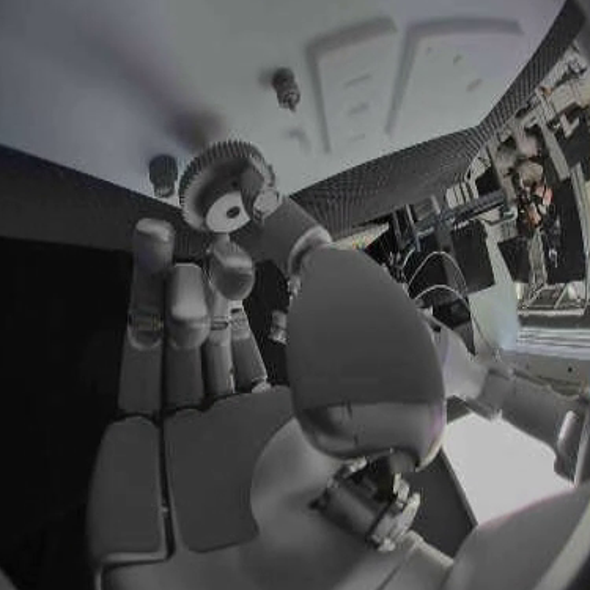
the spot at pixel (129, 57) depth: 48mm.
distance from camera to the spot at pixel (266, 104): 112mm.
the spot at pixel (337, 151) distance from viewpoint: 182mm.
